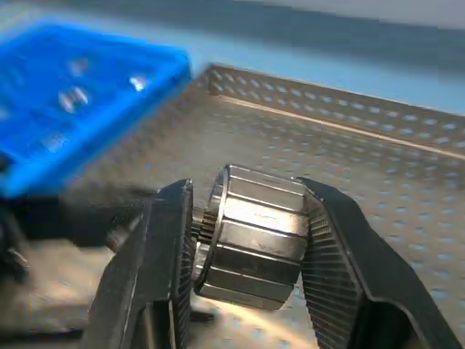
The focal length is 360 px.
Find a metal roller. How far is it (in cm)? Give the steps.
Pixel: (252, 229)
Opposite edges: (236, 303), (264, 173)
Size in the image = √((264 - 236)² + (303 - 173)²) = 133 px
True size ≈ 3.3 cm
Depth = focal length × true size / size in the image = 360 × 3.3 / 133 = 8.9 cm
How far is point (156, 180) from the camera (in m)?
0.318
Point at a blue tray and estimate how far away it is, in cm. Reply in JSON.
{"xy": [43, 99], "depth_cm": 39.1}
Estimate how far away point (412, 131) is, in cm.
32.5
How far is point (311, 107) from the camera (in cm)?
36.6
